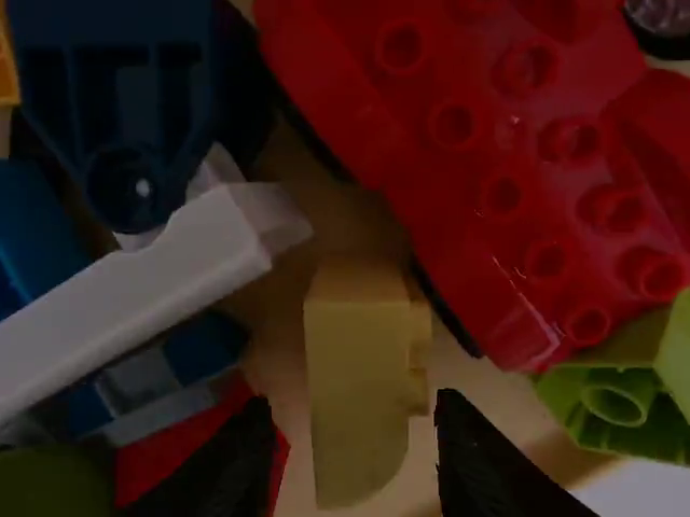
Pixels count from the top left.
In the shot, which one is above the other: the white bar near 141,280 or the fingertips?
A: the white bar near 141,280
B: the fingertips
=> A
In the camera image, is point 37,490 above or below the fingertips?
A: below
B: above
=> A
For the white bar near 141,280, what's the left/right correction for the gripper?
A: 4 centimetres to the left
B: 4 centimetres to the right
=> A
